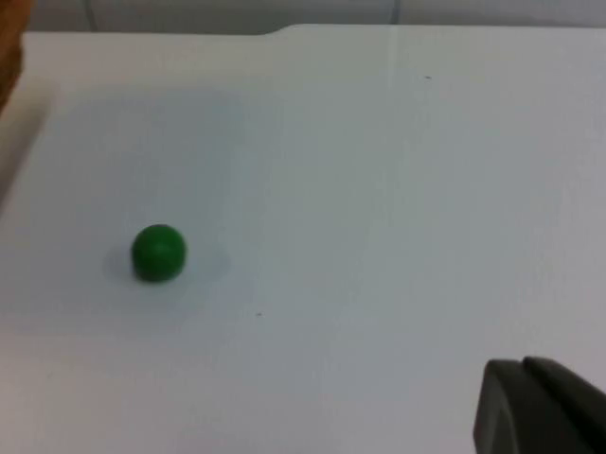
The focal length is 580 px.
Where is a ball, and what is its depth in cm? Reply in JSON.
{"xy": [158, 253], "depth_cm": 44.9}
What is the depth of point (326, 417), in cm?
39.8
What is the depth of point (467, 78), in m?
0.661
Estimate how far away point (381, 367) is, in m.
0.423
